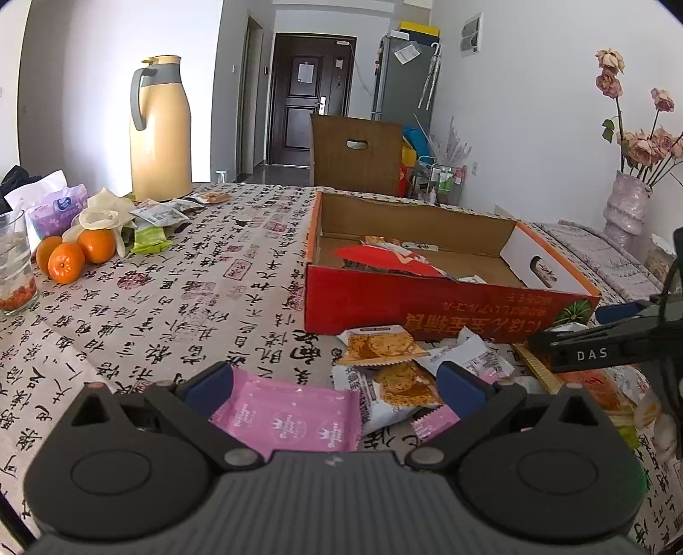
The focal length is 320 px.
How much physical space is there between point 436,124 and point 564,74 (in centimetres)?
183.1

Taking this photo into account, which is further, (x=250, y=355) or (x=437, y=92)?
(x=437, y=92)

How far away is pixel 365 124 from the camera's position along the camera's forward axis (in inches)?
45.94

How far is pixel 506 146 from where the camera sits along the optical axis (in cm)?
143.9

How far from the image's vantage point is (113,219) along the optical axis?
34.4cm

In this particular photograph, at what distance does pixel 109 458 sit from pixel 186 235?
0.445m

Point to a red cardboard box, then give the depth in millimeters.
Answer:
[427,299], 260 millimeters

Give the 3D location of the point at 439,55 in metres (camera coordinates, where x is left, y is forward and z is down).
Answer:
(-0.994, 2.353, -2.207)

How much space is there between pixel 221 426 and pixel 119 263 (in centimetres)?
29.8

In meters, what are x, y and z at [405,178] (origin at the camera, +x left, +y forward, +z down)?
(-0.451, 1.956, -0.696)

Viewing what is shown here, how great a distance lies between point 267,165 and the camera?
14.278 ft

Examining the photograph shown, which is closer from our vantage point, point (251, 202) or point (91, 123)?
point (251, 202)

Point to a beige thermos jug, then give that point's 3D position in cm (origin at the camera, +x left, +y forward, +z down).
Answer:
(159,127), at (34.1, 49.6, -30.6)

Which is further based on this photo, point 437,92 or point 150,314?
point 437,92

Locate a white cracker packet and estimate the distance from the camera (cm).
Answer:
(393, 384), 21.7 cm

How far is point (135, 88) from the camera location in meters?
0.409

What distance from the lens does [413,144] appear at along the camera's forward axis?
253.7 cm

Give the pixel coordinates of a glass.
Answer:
(13, 265)

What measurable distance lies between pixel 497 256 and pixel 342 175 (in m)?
0.845

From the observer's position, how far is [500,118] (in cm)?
147.3

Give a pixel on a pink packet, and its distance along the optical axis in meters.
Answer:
(290,419), 0.182 meters

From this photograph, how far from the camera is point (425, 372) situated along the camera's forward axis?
0.765 ft
